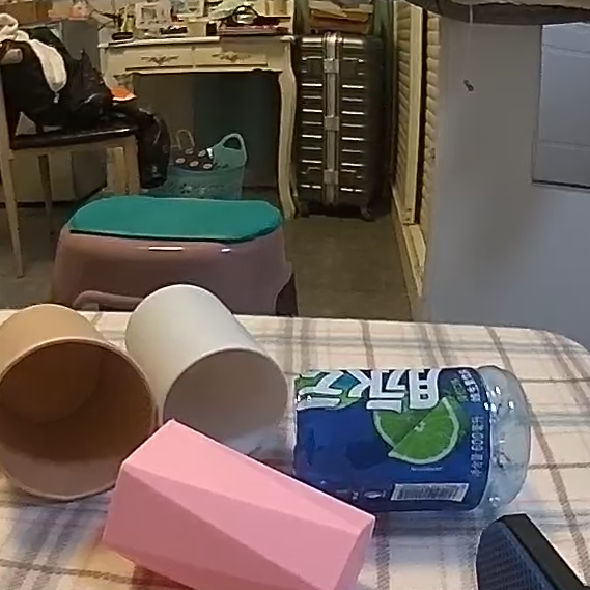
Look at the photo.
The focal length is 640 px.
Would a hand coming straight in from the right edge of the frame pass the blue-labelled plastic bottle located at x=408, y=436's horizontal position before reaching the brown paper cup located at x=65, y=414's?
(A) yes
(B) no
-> (A)
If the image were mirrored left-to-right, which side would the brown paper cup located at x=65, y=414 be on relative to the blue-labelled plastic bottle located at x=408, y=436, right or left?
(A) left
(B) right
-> (B)
